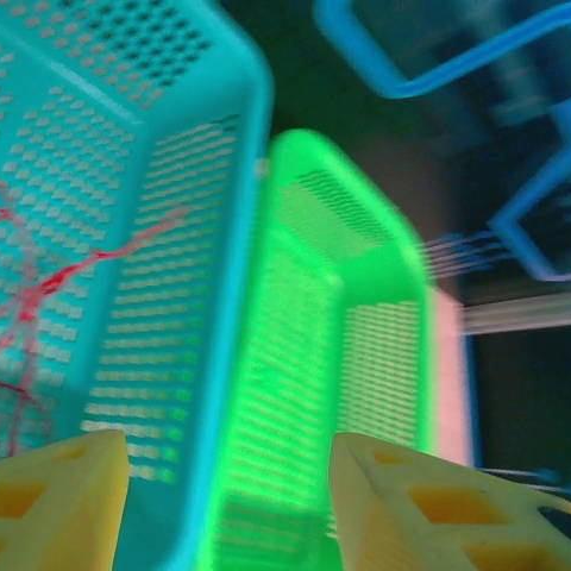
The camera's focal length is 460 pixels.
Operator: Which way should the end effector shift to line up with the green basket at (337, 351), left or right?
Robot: right
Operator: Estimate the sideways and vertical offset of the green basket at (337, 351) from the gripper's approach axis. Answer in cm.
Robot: right by 11.7 cm, down by 22.1 cm
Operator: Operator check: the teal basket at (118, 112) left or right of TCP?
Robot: left
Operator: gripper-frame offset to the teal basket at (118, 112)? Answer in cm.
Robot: left by 8.9 cm, up by 2.8 cm, forward by 31.8 cm
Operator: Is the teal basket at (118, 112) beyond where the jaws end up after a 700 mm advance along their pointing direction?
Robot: no
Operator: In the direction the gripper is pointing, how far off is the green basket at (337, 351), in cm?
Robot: 35.2 cm
